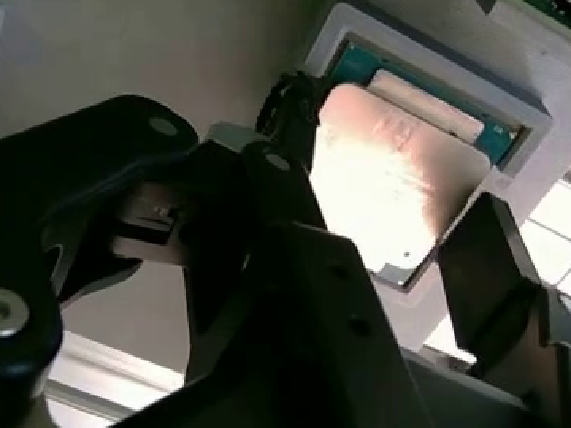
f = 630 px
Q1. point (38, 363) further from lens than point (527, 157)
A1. No.

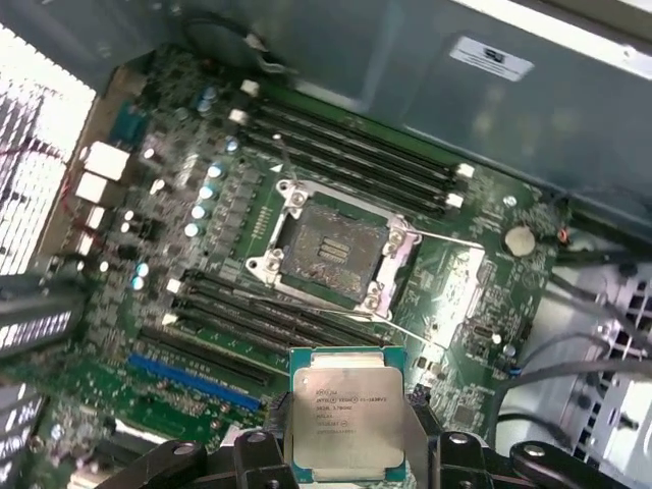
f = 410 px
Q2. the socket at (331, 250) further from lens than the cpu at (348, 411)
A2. Yes.

